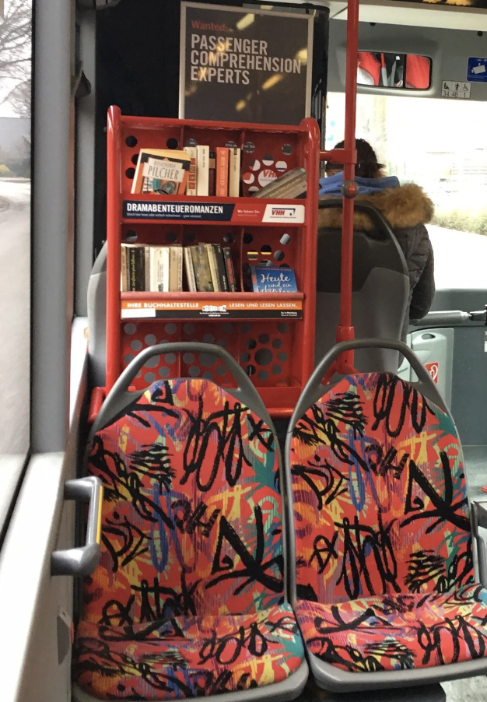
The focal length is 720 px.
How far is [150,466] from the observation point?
1.79 meters

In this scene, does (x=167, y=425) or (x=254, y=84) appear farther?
(x=254, y=84)

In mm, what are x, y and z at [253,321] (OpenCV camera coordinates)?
(30, -93, 2225)

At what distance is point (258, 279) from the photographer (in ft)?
7.04

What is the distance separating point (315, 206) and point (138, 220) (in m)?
0.52

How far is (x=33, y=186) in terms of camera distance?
1.45m

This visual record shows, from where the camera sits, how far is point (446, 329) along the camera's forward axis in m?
4.12

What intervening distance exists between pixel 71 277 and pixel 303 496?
800 millimetres

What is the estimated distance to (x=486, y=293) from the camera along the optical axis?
4.20m

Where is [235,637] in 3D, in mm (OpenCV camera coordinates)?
(-19, 655, 1638)

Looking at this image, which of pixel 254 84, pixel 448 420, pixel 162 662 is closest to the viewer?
pixel 162 662

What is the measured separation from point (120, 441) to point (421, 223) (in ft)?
5.01

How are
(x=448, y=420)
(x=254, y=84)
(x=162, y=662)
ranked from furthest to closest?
(x=254, y=84)
(x=448, y=420)
(x=162, y=662)

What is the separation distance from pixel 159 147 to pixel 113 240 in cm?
33

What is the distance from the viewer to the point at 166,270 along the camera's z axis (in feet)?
6.79

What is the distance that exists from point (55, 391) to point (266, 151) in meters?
1.07

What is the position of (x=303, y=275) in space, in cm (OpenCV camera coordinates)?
(18, -23, 215)

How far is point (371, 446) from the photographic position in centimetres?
193

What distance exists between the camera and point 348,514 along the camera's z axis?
1879 millimetres

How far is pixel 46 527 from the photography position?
121cm

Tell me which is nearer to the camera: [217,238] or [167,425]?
[167,425]

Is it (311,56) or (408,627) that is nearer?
(408,627)

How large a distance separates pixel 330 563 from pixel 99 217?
2000mm
